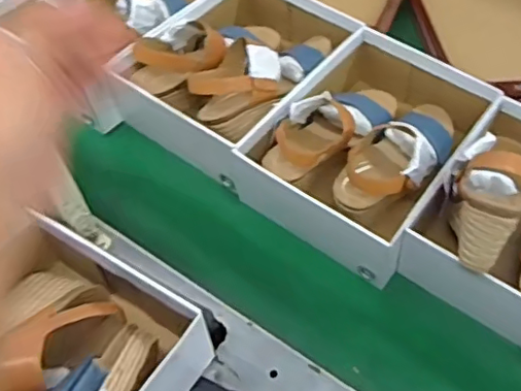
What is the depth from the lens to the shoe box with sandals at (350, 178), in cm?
83.3
